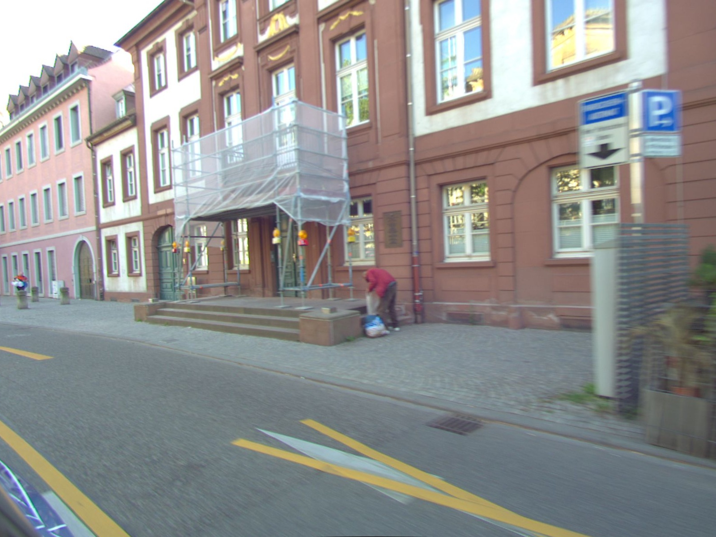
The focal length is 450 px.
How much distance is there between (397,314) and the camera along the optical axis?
9159 mm

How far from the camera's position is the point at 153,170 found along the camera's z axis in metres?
18.8

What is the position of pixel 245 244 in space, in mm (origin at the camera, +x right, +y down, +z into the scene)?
(-3709, -762, 14897)

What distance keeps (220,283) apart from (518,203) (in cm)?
1041

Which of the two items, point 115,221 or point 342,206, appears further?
point 115,221

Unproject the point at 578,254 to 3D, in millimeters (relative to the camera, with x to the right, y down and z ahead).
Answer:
(4052, -246, 8046)

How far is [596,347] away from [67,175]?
1098 inches

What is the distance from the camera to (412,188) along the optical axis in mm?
9993

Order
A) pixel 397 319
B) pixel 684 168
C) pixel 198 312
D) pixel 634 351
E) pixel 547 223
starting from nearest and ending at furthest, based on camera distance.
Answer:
pixel 634 351 → pixel 684 168 → pixel 547 223 → pixel 397 319 → pixel 198 312

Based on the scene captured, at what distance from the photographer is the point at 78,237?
2469cm

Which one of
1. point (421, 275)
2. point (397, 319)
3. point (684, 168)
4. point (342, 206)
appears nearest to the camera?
point (684, 168)

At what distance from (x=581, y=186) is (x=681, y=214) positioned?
1.96 metres

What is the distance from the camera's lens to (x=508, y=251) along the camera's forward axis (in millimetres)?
8728

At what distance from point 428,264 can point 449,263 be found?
51cm

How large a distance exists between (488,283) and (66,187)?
25.4m

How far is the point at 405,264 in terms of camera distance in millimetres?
10101

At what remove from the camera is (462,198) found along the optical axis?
1011cm

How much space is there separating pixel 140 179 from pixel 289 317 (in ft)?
44.0

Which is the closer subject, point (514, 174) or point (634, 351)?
point (634, 351)

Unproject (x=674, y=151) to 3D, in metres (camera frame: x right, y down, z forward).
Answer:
(3.24, -1.16, 4.45)

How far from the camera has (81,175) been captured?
24.1 meters

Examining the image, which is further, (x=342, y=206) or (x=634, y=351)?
(x=342, y=206)

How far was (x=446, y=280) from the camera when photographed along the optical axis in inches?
381
